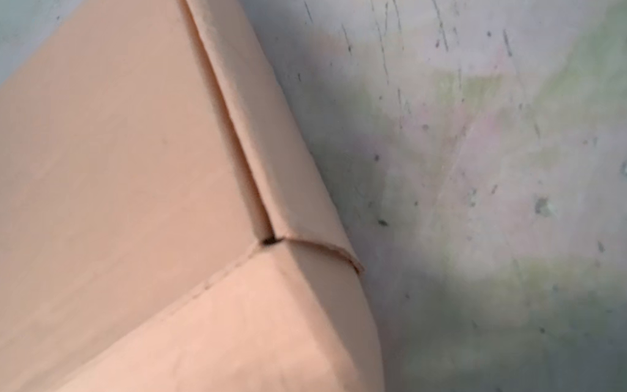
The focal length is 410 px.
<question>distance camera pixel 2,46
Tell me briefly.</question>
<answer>Somewhere near 23.8 cm.</answer>
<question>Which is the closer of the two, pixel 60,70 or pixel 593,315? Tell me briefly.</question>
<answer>It looks like pixel 593,315 is nearer.</answer>
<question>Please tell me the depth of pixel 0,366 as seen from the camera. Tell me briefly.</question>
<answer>About 10.5 cm.</answer>
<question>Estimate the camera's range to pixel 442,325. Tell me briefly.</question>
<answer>Close to 10.5 cm.</answer>
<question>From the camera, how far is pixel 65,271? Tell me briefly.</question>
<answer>Close to 10.4 cm.</answer>
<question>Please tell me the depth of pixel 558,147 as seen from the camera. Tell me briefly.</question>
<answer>The camera is 10.5 cm from pixel 558,147.</answer>
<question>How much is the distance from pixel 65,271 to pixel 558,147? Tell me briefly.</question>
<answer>Approximately 12.8 cm.</answer>
